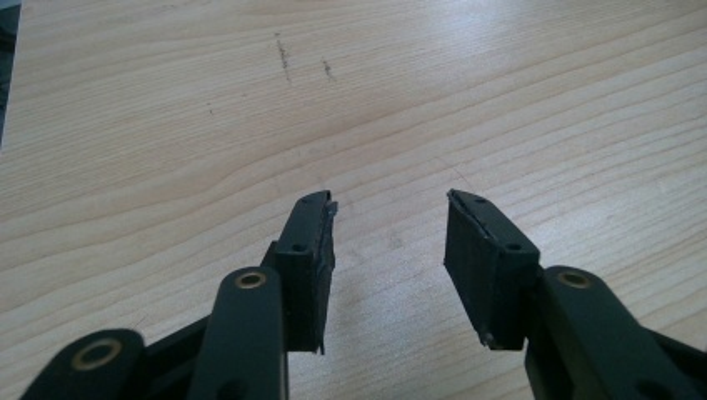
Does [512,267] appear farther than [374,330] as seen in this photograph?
No

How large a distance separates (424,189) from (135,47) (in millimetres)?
186

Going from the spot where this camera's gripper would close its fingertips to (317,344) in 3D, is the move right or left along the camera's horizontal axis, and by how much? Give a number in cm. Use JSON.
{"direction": "left", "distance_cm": 1.8}

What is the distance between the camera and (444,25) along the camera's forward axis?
7.83 inches

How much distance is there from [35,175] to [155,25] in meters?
0.108

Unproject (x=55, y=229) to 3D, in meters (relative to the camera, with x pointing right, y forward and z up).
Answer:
(-0.132, 0.159, -0.013)

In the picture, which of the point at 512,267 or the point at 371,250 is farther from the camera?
the point at 371,250

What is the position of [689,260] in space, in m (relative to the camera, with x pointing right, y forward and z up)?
(0.124, 0.133, -0.022)

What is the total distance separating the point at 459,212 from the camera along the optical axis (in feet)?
0.304

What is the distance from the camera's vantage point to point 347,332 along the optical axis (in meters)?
0.131

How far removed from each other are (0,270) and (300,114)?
145 millimetres

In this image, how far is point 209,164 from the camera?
169 mm

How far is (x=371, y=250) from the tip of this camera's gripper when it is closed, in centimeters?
3.3

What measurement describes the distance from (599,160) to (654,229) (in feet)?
0.111

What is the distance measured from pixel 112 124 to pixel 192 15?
0.277ft

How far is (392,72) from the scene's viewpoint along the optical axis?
18.6 cm

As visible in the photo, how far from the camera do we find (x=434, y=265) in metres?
0.140

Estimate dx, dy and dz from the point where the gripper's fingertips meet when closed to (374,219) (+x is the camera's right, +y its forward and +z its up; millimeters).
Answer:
(-1, 37, 0)

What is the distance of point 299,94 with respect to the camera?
18.4cm

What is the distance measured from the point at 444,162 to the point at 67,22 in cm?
24.5

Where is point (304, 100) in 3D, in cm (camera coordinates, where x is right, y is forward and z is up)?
(-2.5, 18.2, 5.0)

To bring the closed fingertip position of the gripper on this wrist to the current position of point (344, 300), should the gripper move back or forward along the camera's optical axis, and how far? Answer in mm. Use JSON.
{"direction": "forward", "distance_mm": 23}

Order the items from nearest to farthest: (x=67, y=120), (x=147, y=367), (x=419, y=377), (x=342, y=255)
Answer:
(x=147, y=367)
(x=419, y=377)
(x=342, y=255)
(x=67, y=120)

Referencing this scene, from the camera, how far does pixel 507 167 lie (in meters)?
0.157

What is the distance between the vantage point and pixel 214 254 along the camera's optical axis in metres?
0.149

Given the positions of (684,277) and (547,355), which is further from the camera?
(684,277)

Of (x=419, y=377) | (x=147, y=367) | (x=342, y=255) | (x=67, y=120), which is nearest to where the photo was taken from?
(x=147, y=367)
